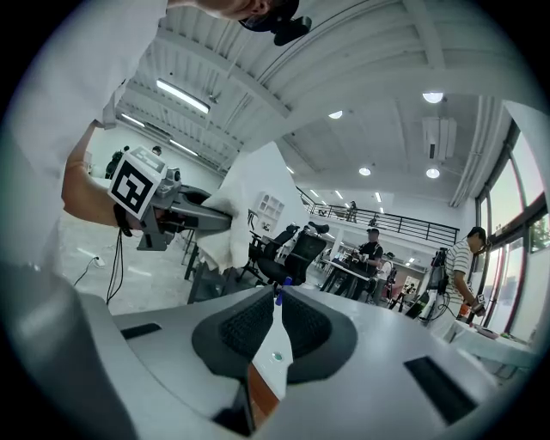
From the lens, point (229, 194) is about 194 mm away.
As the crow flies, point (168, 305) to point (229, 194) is 1749 mm.
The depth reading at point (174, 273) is 1623 mm.
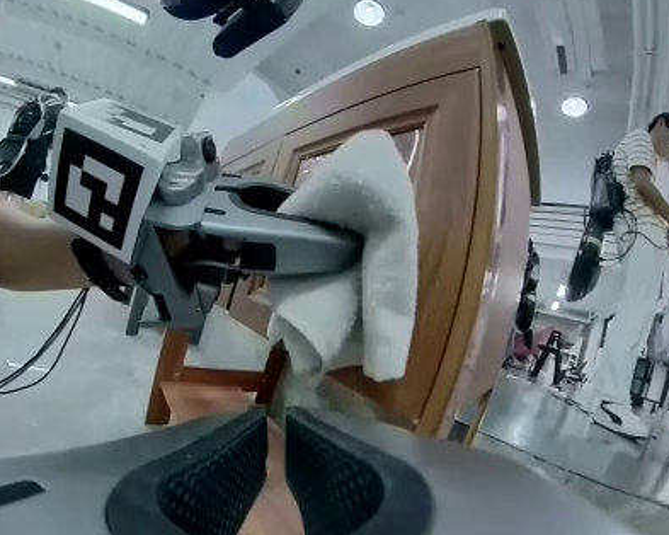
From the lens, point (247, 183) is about 180 mm away.
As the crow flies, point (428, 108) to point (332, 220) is 166 mm.
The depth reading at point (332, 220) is 160 mm.
